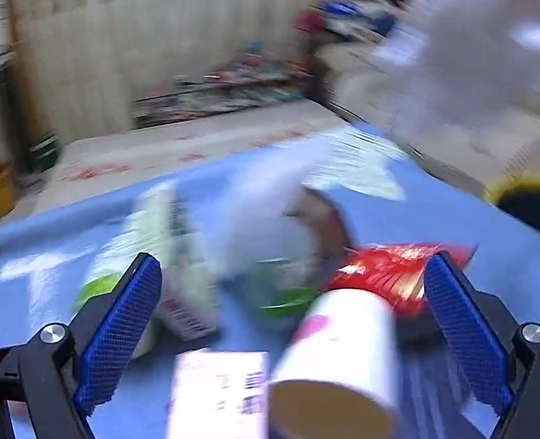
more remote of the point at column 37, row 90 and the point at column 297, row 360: The point at column 37, row 90.
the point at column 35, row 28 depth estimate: 1.99 m.
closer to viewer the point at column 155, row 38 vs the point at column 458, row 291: The point at column 458, row 291.
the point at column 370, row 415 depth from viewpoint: 0.14 m.
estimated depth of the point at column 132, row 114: 2.43 m.
